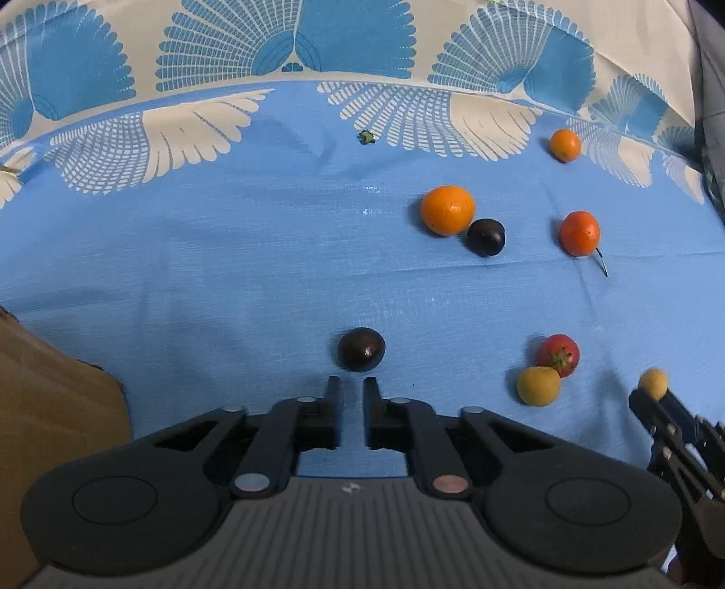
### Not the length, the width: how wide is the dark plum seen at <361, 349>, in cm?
~2.6 centimetres

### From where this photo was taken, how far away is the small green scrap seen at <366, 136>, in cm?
~26.1 centimetres

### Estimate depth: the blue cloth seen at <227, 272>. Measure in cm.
~19.8 centimetres

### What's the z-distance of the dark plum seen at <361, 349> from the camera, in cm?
~17.4 centimetres

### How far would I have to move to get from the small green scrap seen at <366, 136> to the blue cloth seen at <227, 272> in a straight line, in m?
~0.164 metres

